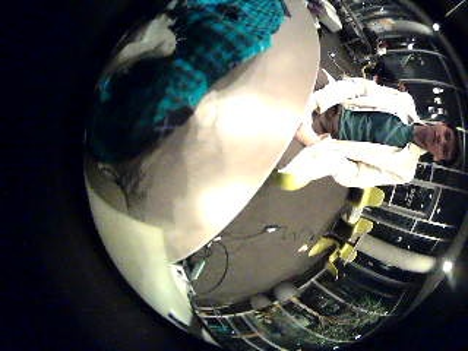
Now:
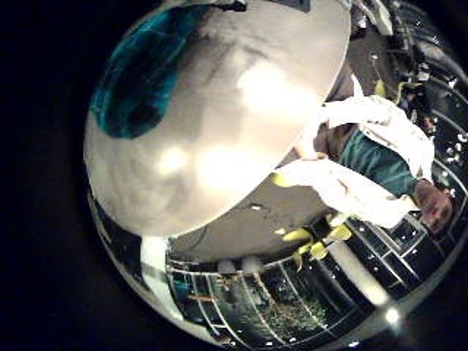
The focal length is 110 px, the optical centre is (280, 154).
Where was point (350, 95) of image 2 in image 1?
[327, 83]
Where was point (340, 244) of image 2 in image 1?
[366, 238]
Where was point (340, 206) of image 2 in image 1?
[357, 183]
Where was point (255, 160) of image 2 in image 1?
[286, 107]
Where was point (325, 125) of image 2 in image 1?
[316, 112]
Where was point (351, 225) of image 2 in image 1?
[369, 216]
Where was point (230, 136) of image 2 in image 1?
[264, 84]
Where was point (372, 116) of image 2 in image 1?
[350, 94]
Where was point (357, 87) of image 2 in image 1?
[329, 76]
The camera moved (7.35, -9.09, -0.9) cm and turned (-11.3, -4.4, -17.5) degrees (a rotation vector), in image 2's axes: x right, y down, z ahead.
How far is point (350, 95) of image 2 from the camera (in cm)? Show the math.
Match in image 1: (327, 83)
Lens distortion: too large to triangulate
Estimated depth: about 36.3 cm
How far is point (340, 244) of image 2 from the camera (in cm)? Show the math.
Match in image 1: (366, 238)
Lens distortion: too large to triangulate
Estimated depth: about 235.9 cm
